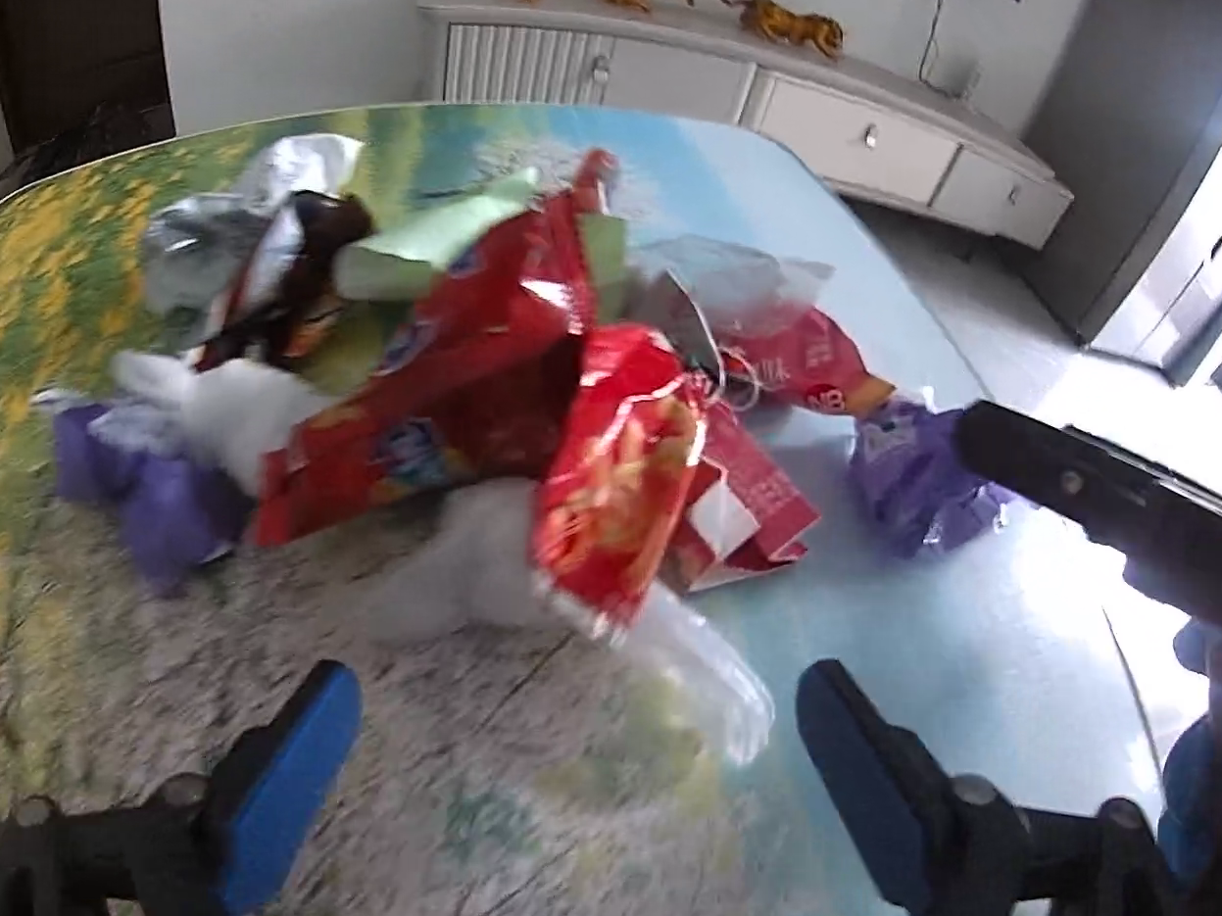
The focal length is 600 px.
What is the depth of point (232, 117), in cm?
100.1
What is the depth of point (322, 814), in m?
0.11
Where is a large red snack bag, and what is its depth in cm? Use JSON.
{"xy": [470, 392], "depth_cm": 12.1}
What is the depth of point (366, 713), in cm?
13.0
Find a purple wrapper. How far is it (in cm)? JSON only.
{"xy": [922, 503], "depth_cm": 16.2}
